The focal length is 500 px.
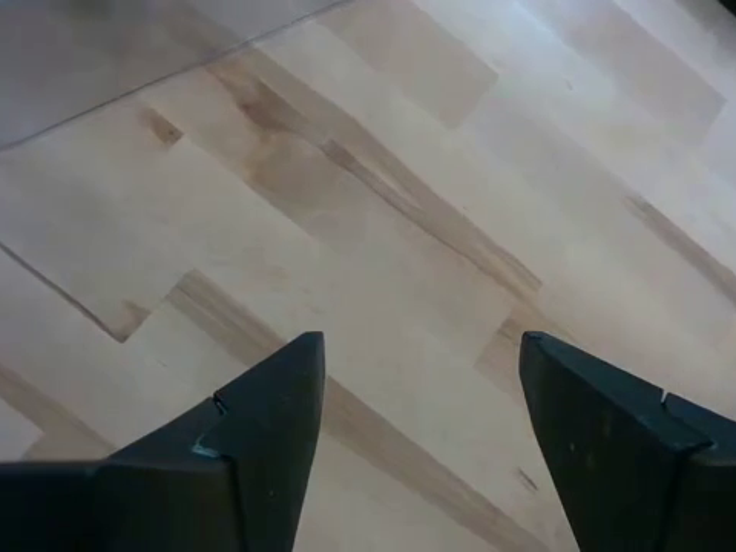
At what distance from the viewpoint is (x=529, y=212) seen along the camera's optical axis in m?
0.252

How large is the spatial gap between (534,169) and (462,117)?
46 mm

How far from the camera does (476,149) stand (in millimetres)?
253

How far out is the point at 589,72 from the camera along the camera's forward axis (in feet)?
0.886

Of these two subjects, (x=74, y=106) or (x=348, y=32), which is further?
(x=348, y=32)

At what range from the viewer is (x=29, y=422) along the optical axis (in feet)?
0.674

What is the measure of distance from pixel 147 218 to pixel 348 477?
5.71 inches

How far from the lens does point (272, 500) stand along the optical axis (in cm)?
7.2

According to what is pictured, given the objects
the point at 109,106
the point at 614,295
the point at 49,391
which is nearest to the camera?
the point at 49,391

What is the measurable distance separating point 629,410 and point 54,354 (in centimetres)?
22.0

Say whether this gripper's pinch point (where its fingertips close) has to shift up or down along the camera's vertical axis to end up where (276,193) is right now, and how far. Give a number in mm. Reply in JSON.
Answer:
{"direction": "up", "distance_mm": 56}

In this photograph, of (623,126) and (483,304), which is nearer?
(483,304)

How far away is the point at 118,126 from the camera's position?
22.9 centimetres

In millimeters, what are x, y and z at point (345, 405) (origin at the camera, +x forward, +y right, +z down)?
(224, -10, 58)

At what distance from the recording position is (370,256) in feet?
0.777

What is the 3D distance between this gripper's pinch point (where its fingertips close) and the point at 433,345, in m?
0.127

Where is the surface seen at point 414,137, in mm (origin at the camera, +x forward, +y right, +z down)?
(250, 24, -70)

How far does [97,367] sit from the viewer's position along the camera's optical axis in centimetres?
21.2

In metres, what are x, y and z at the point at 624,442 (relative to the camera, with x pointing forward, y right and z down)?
(0.068, 0.036, 0.023)

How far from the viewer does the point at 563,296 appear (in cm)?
24.7

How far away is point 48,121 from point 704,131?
0.338 metres

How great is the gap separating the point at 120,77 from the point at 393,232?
0.145 meters

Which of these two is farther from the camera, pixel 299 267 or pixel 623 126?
pixel 623 126

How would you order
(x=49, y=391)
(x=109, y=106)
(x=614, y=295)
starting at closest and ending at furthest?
(x=49, y=391), (x=109, y=106), (x=614, y=295)

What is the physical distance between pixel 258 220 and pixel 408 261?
2.86 inches

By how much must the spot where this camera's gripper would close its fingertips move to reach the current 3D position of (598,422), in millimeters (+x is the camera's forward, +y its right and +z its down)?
(-35, 20, 4)

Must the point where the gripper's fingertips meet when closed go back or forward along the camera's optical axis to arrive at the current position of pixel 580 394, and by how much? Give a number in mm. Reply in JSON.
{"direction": "back", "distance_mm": 29}
